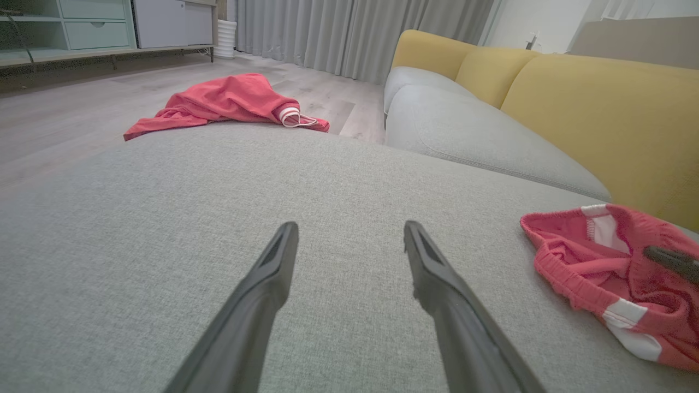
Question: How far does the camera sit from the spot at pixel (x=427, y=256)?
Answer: About 87mm.

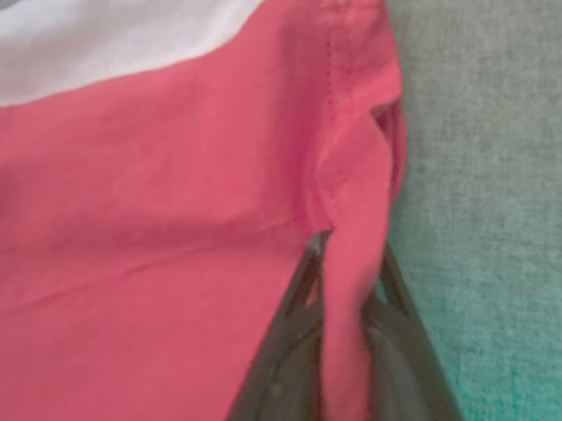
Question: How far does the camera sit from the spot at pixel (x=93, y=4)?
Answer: About 138mm.

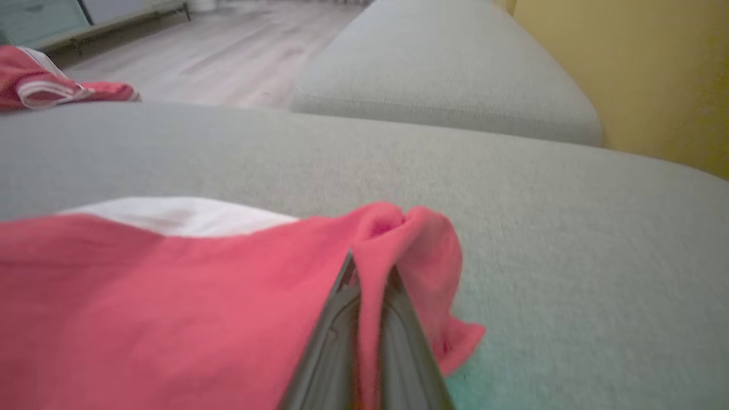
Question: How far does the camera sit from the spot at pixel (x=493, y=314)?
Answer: About 152mm.

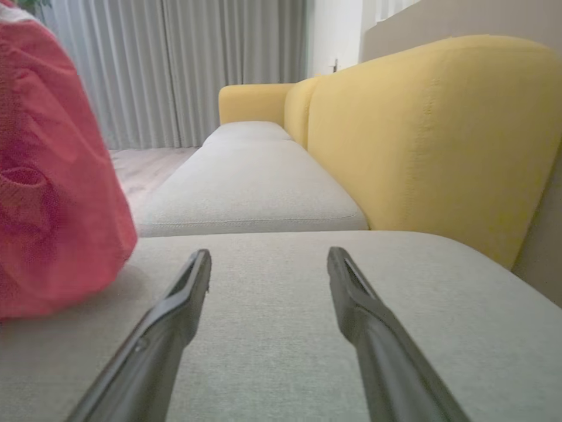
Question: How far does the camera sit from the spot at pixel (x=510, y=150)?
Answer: About 543mm.

